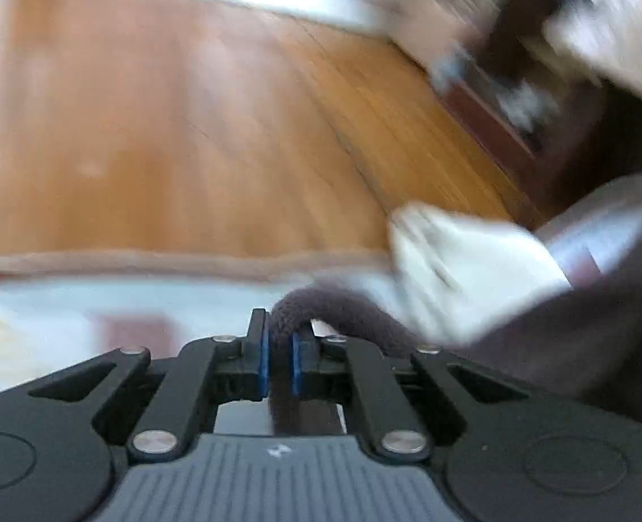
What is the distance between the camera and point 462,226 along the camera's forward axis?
0.475m

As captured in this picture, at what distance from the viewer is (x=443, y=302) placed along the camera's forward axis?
1.412ft

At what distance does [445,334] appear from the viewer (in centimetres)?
40.9

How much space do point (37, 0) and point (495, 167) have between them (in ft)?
3.899

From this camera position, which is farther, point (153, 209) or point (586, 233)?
point (586, 233)

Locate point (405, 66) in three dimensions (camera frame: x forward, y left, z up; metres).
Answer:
(1.202, -0.272, 0.597)

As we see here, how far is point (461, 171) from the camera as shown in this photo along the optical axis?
797 mm

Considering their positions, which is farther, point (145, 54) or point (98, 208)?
point (145, 54)

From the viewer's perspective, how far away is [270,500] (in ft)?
0.170

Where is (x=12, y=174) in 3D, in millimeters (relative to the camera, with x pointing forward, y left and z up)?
(380, 350, 94)

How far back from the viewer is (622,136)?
0.617m

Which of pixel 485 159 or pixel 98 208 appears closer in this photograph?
pixel 98 208

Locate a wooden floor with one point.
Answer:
[102,97]

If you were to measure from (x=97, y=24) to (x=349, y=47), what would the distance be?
0.719 m

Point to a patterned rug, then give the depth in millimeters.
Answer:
(45, 324), 295 millimeters

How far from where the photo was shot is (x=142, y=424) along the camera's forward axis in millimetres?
66

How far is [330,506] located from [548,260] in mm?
529

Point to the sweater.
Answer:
[613,324]

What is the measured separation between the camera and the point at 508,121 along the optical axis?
2.950 ft

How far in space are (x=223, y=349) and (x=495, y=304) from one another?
1.216 feet
